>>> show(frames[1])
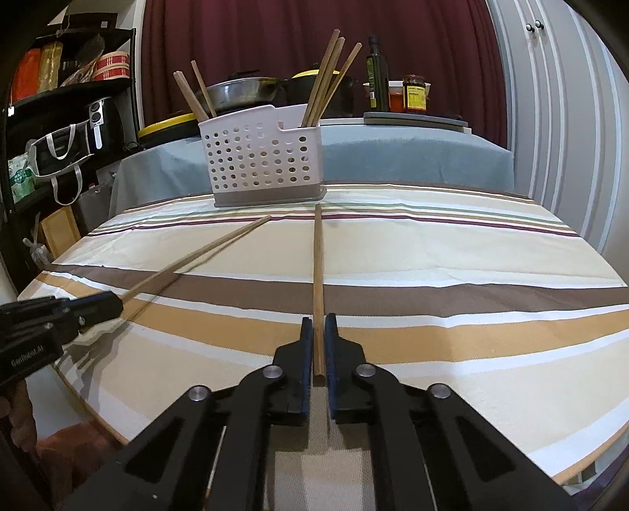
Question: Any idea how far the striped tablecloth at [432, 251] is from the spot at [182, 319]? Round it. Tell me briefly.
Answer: Somewhere around 21 cm.

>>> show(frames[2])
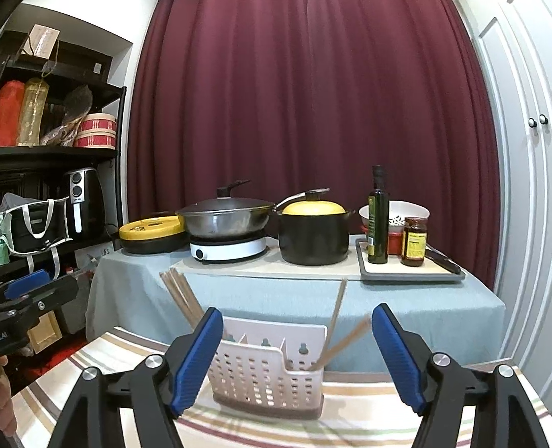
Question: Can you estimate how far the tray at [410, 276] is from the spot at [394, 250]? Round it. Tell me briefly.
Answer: Roughly 15 cm in a straight line.

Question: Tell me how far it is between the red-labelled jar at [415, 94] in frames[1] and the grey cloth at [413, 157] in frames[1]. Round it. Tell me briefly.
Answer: About 23 cm apart.

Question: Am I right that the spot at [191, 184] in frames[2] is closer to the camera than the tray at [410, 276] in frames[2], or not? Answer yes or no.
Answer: no

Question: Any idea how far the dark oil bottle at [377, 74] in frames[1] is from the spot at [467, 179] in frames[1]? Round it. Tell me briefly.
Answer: approx 38 cm

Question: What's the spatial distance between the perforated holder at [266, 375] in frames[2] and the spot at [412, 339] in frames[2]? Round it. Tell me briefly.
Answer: Around 27 cm.

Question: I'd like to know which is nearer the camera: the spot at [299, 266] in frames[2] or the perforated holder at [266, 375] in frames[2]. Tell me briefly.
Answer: Going with the perforated holder at [266, 375] in frames[2].

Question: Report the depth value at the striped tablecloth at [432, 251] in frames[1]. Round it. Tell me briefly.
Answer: Approximately 19 cm.

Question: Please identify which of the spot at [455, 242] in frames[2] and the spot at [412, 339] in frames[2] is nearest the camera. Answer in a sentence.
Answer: The spot at [412, 339] in frames[2] is in front.

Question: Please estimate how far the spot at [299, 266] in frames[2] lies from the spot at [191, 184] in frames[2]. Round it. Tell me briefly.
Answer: 74 cm

